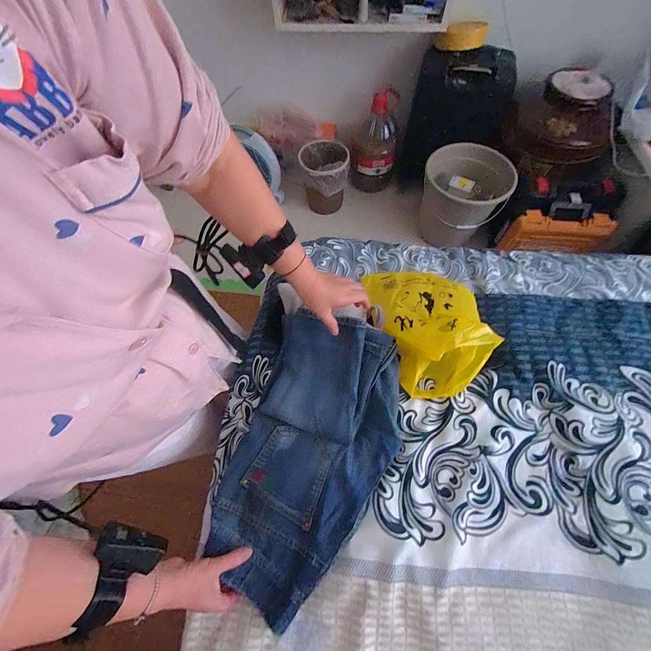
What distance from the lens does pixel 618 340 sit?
23.92 inches

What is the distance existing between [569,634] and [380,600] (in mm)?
280

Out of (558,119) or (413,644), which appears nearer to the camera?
(413,644)

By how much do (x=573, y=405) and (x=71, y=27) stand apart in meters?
0.768

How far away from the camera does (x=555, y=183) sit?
3.983 feet

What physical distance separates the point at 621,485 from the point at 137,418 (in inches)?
28.66

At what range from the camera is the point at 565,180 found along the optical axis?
1.199 metres

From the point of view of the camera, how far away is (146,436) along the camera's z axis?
0.357 meters

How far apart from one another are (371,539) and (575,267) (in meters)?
0.780

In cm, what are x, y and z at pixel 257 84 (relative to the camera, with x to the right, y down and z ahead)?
(-37.0, -130.6, 157.5)

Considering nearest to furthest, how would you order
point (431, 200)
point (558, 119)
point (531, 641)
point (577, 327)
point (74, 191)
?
1. point (74, 191)
2. point (531, 641)
3. point (577, 327)
4. point (558, 119)
5. point (431, 200)

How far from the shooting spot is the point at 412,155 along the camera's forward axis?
1.472 meters

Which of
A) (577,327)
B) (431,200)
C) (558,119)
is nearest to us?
(577,327)

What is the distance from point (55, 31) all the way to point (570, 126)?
5.254ft

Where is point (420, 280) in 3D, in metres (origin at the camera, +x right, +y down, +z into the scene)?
(0.208, -0.098, 0.633)

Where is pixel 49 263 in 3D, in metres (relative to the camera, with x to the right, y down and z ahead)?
(-0.152, -0.034, 0.160)

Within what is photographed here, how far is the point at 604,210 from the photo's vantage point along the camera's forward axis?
1.164 meters

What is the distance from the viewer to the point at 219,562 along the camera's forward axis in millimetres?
422

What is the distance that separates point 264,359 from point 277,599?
0.392m

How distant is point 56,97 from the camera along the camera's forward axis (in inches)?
5.54

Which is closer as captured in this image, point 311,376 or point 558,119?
point 311,376

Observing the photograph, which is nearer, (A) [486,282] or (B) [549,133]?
(A) [486,282]

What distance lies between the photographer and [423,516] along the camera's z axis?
478mm
